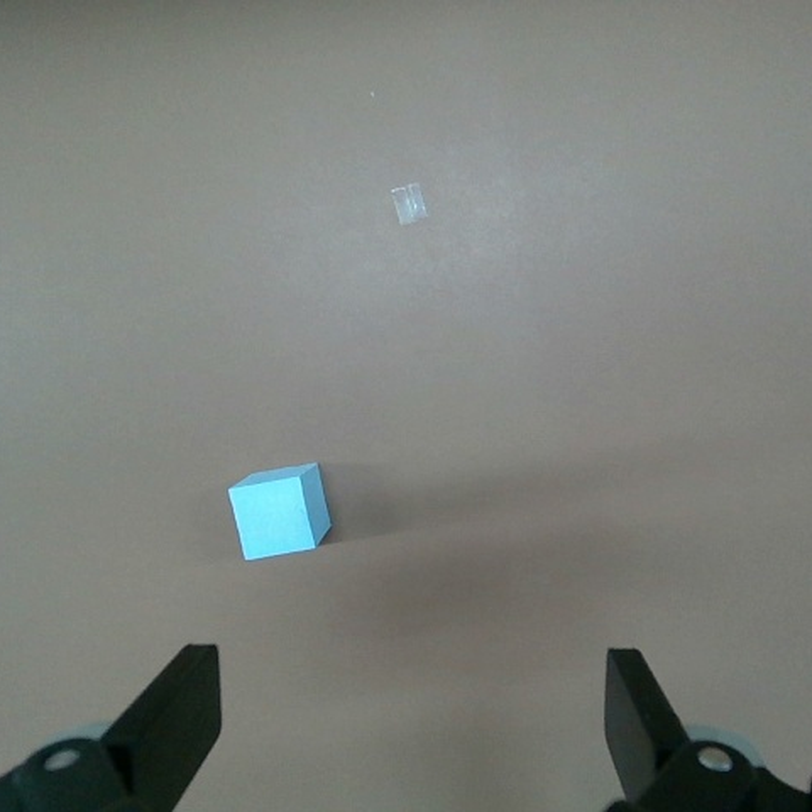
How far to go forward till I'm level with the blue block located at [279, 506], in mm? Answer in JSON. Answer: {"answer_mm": 354}
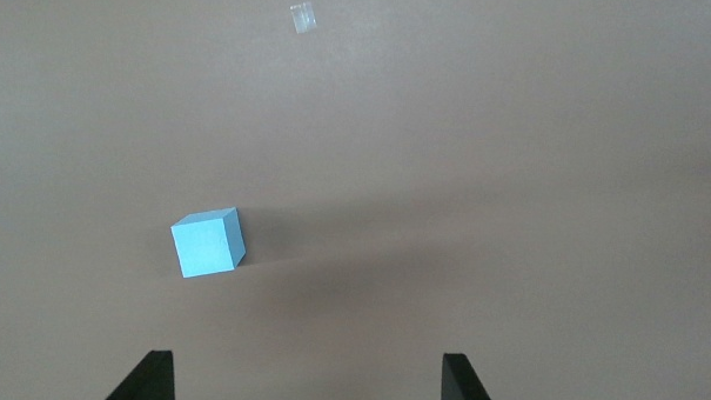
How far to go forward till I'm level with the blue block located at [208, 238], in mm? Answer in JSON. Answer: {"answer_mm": 334}
